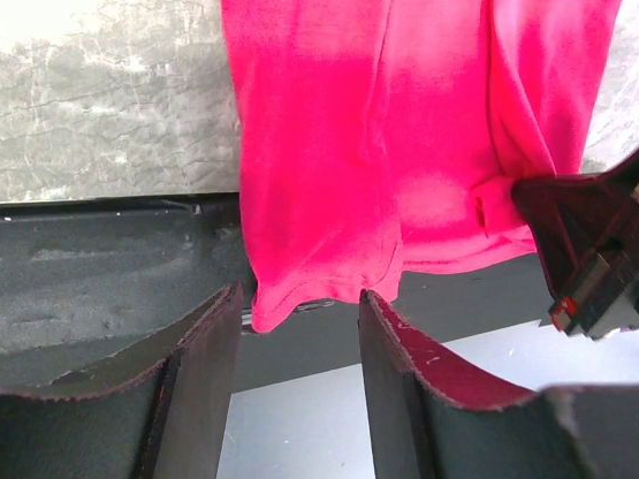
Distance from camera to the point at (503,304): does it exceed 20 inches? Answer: no
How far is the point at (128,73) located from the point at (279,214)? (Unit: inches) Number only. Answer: 3.3
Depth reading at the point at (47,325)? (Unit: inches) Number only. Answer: 7.8
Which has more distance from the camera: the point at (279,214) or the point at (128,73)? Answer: point at (279,214)
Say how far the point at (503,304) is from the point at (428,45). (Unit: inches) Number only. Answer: 8.2
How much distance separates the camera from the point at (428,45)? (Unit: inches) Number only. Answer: 8.6
